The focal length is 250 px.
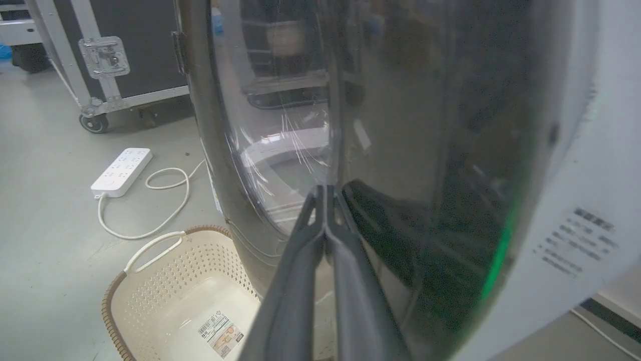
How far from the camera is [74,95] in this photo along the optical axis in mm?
779

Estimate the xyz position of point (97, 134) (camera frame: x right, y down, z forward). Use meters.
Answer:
(-0.945, -0.193, 1.010)

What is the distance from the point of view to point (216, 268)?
1.872 feet

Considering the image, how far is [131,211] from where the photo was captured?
2.336ft

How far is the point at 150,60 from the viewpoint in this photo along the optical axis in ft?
2.950

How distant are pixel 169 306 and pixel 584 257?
0.650m

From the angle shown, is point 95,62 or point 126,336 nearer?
point 126,336

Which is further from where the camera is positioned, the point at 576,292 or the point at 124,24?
the point at 124,24

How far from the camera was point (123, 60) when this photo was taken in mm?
830

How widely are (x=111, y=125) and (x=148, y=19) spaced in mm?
526

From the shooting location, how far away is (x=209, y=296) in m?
0.544

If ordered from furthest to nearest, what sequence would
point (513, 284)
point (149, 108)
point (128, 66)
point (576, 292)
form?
point (149, 108)
point (128, 66)
point (513, 284)
point (576, 292)

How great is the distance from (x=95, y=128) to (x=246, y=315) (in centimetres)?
103.9

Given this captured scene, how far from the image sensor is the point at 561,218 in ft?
0.480

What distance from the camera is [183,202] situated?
0.755m

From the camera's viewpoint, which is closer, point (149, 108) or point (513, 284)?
point (513, 284)

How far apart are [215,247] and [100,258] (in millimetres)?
325

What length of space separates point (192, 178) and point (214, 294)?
45.0 cm

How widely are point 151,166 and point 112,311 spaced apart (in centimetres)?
63.2

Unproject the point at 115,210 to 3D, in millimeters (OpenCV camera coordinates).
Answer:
(-602, 93, 706)

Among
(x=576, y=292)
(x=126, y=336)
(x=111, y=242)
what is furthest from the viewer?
(x=111, y=242)

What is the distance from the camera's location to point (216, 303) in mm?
534

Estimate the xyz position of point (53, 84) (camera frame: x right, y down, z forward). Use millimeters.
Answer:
(-1589, -569, 1373)
